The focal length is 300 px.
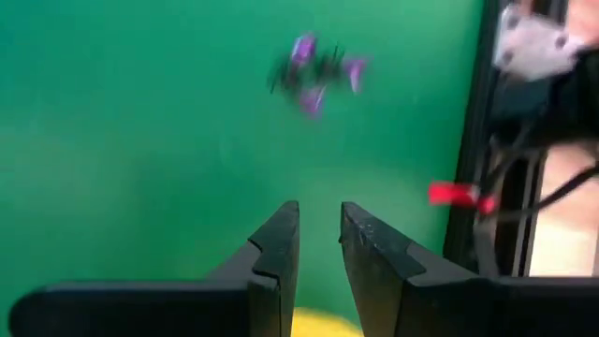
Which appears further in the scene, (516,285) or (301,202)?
(301,202)

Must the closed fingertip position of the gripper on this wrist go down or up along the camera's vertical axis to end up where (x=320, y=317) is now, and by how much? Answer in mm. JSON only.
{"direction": "down", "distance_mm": 94}

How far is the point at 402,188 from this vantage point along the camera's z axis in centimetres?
24.4

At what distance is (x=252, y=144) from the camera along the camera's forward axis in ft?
0.701

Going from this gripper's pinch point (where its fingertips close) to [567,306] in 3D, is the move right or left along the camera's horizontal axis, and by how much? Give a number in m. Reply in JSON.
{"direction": "right", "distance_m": 0.021}

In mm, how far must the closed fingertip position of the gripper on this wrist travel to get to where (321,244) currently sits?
124

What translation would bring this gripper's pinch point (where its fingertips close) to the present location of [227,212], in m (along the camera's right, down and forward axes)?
(-0.059, 0.013, 0.100)

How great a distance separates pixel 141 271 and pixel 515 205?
0.294 m

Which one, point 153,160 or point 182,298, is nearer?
point 182,298

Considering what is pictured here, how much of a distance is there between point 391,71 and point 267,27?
10.2 cm

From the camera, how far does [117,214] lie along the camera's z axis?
7.56 inches

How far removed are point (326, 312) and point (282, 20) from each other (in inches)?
8.56

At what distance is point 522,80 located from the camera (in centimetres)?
21.4

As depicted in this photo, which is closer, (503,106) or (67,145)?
(67,145)

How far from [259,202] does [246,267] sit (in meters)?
0.154

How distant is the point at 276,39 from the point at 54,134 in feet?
0.507

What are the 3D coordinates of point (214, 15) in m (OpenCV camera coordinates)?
(-0.057, -0.103, 0.207)

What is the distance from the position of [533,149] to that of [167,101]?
0.953 feet

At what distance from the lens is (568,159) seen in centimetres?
27.9

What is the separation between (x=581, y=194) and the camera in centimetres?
28.3

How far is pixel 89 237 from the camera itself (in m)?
0.188

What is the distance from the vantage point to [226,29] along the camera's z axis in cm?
20.9

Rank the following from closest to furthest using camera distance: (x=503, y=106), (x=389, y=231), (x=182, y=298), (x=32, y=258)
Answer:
1. (x=182, y=298)
2. (x=389, y=231)
3. (x=32, y=258)
4. (x=503, y=106)

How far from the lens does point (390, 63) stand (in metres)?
0.241

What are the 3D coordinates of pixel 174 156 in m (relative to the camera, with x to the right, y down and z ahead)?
(-0.082, -0.006, 0.201)

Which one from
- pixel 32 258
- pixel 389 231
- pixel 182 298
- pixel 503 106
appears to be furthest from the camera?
pixel 503 106

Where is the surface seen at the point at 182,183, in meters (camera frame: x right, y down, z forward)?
(-0.076, 0.012, 0.202)
